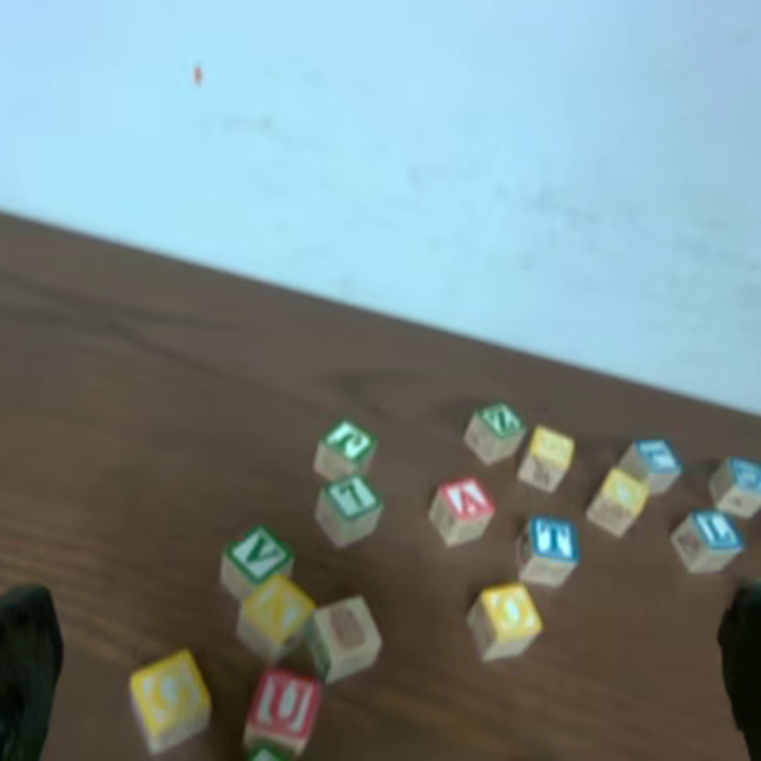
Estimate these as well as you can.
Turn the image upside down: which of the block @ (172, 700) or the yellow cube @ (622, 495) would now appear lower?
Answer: The yellow cube
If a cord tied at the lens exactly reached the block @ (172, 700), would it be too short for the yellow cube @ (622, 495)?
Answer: Yes
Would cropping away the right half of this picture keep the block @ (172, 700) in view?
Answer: Yes
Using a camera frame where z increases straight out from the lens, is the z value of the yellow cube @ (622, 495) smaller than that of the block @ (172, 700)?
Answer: No
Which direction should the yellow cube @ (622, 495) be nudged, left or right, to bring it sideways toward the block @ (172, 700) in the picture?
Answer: Left
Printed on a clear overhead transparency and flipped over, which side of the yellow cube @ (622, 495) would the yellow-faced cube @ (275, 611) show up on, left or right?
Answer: Right
